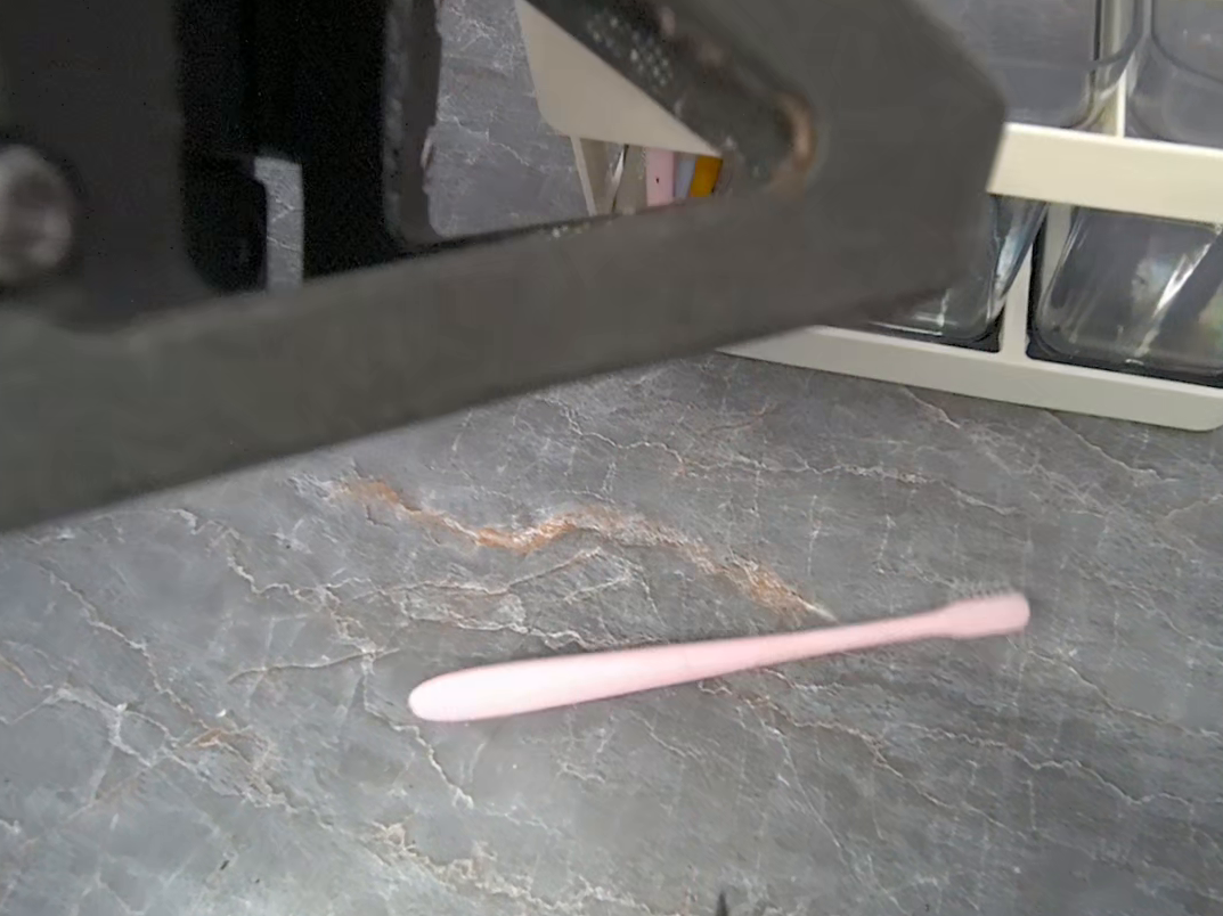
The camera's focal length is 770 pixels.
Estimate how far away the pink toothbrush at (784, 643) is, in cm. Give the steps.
Physical size: about 19.6 cm
Edge pixels: (409, 704), (1027, 605)
Apparent size = sqrt((1027 - 409)^2 + (704 - 605)^2) = 626 px
Depth = focal length * physical size / apparent size = 770 * 19.6 / 626 = 24.1 cm
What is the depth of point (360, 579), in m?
0.258
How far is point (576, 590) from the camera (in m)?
0.251
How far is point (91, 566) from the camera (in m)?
0.265
